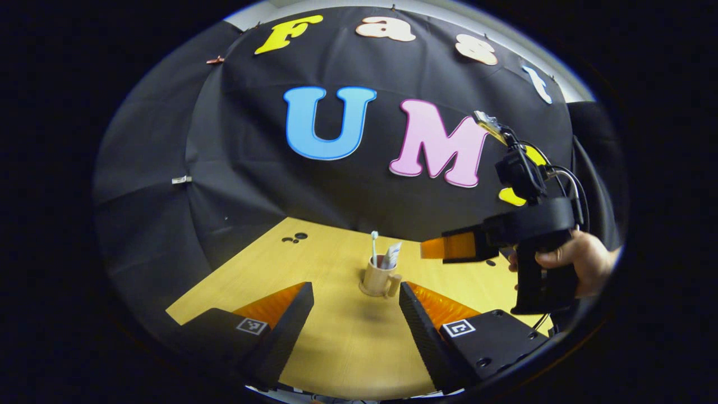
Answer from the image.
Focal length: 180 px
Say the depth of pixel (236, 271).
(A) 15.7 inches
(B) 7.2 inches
(A) 15.7 inches

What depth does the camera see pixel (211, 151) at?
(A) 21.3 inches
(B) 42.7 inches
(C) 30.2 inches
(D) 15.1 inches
(A) 21.3 inches

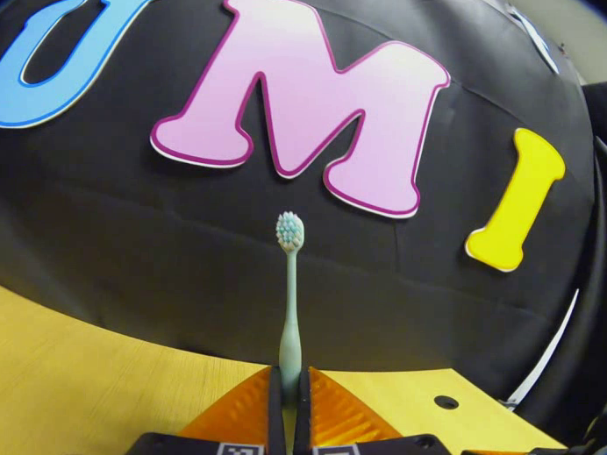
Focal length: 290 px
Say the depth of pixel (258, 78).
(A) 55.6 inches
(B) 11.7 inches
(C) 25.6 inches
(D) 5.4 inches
(B) 11.7 inches

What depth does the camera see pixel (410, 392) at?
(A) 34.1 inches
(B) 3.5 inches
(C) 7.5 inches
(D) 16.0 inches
(D) 16.0 inches

